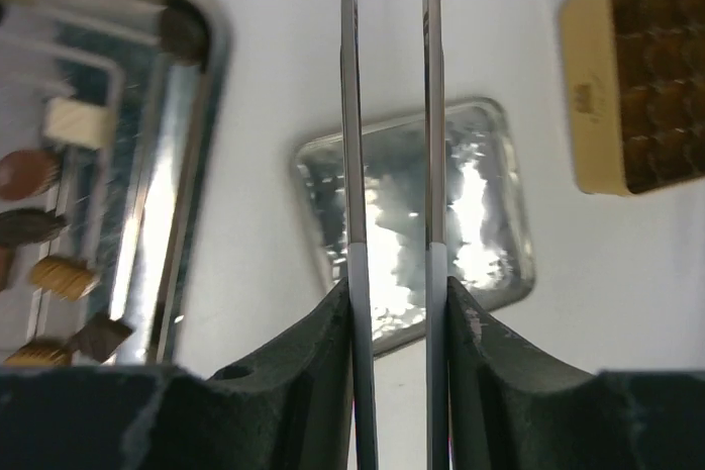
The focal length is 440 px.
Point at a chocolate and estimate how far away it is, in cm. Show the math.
Pixel: (22, 226)
Endpoints: (24, 209), (29, 243)
Size in pixels = √((29 − 24)² + (243 − 209)²) = 34 px
Actual size ≈ 2.1 cm
Depth = focal length × actual size / size in pixels = 440 × 2.1 / 34 = 27.2 cm
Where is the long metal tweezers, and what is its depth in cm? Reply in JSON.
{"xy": [356, 282], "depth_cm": 12.5}
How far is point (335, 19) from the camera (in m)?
0.323
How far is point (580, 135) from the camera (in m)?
0.396
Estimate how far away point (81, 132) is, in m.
0.280
